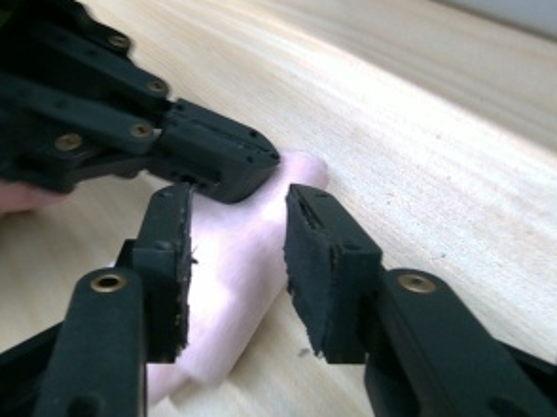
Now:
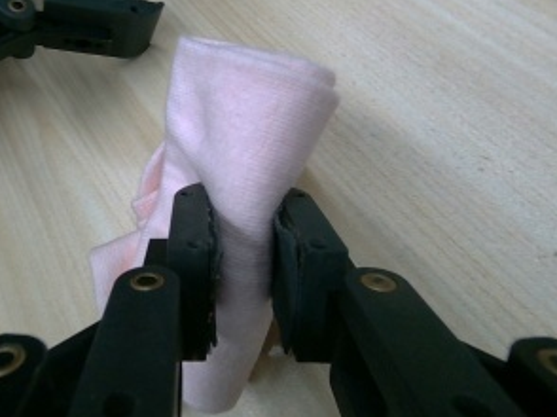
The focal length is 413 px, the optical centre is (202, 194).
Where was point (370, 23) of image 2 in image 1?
[305, 110]
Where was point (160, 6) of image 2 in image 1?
moved
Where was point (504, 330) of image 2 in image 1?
hidden
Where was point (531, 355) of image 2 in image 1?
on the gripper
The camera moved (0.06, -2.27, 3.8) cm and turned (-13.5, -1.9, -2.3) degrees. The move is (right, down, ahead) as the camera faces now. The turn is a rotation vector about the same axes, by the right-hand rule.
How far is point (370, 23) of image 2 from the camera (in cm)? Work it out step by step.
In image 1: (305, 110)
Lens distortion: small
Without the rotation = (305, 110) rotated by (13.5, 1.9, 2.3) degrees = (334, 5)
Disparity in x = 334 - 370 = -36 px
Pixels from centre = 334 - 202 = 132 px
Depth = (focal length · move right - pixels from centre · move ahead) / disparity = (413 · 0.06 - 132 · 3.8) / (-36) = (24.78 - 501.6) / (-36) = -476.82 / (-36) = 13.2 cm
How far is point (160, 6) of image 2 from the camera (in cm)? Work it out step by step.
In image 1: it moved, so can't triangulate
Depth by eye ≈ 14.7 cm
